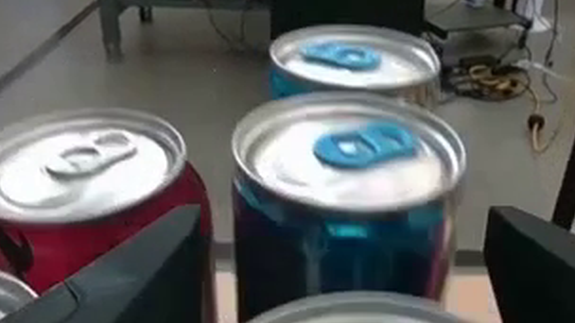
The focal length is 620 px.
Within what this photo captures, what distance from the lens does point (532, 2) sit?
316.3 centimetres

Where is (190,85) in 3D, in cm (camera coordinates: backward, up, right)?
(-250.8, 31.1, -39.6)

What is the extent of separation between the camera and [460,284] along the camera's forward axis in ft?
0.98

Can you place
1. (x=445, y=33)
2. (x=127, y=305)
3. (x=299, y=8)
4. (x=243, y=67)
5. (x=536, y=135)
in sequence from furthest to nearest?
(x=445, y=33)
(x=243, y=67)
(x=536, y=135)
(x=299, y=8)
(x=127, y=305)

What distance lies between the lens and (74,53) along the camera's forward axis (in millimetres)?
2788

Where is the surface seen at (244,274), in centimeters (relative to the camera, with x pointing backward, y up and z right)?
(-14.0, -2.5, -1.0)

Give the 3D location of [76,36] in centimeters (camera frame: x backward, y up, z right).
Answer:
(-297.8, 60.9, -102.4)

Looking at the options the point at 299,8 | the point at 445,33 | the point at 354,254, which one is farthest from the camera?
the point at 445,33

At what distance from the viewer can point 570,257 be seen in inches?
3.22

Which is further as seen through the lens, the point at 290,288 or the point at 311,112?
the point at 311,112

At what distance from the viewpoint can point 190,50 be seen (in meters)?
2.83

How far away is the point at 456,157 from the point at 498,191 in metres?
1.97

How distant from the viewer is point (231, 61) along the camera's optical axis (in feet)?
8.93

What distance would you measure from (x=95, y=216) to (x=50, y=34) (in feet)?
10.12

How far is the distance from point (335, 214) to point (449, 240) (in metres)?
0.03

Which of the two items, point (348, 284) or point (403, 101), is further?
point (403, 101)

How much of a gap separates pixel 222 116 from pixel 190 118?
0.12m

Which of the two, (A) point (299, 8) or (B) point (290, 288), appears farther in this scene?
(A) point (299, 8)

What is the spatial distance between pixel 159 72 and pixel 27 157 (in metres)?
2.54

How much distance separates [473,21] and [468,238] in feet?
5.15

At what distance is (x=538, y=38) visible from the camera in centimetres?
317.6

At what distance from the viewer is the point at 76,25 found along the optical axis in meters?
3.11

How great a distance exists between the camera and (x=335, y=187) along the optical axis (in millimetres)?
124
